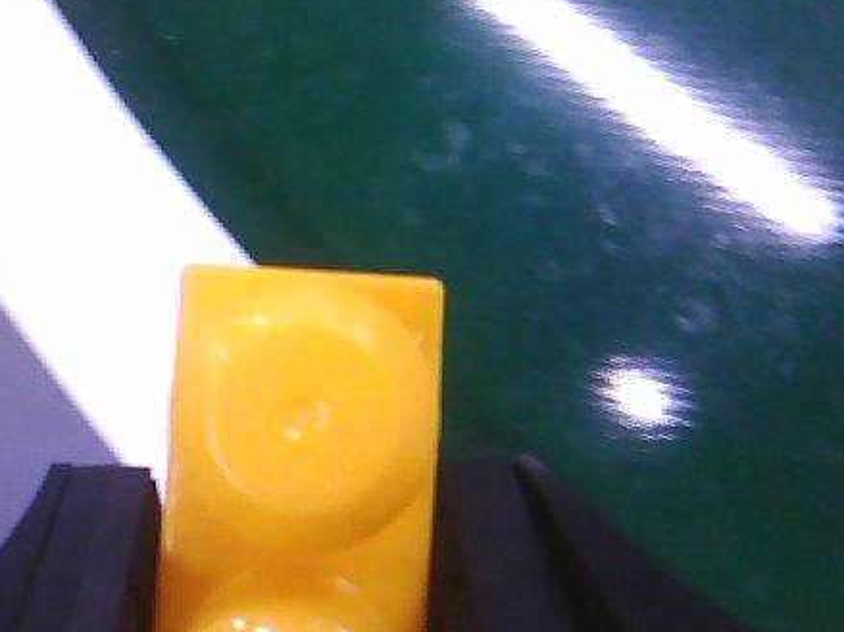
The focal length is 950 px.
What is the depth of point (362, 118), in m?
0.345
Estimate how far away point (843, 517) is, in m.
0.300
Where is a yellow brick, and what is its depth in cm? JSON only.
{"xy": [298, 485], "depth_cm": 10.1}
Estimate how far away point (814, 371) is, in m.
0.314
